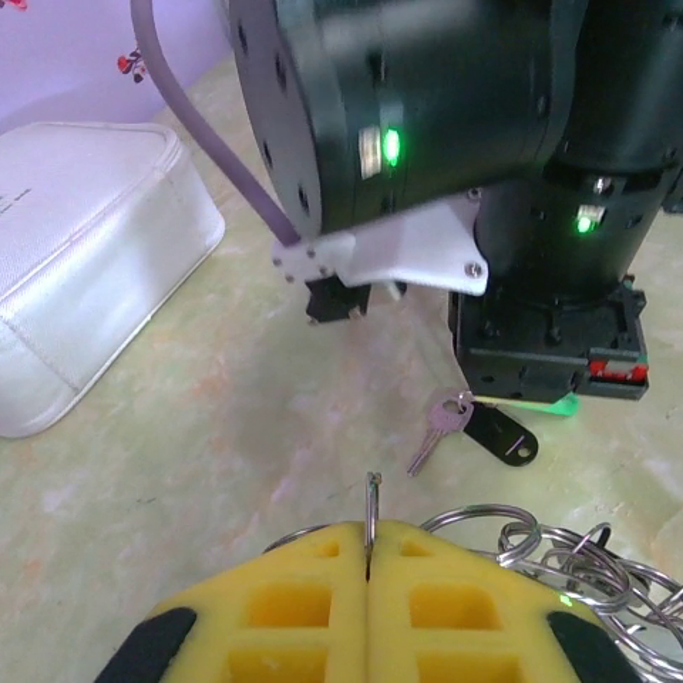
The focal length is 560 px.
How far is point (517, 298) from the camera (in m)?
0.198
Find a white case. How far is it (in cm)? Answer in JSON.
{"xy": [50, 245], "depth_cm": 37.0}
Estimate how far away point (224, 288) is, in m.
0.444
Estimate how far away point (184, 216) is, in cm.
44.1
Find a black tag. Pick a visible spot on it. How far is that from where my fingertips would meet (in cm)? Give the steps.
Where the fingertips would meet: pixel (367, 516), depth ≈ 9.5 cm
Black tag: pixel (495, 430), depth ≈ 30.0 cm
Ahead = object depth - fingertip depth = 30.0 - 9.5 = 20.5 cm
Right of the fingertips ≈ 7.1 cm
Down from the fingertips ≈ 1.8 cm
Total distance = √(ahead² + right² + down²) = √(20.5² + 7.1² + 1.8²) = 21.8 cm
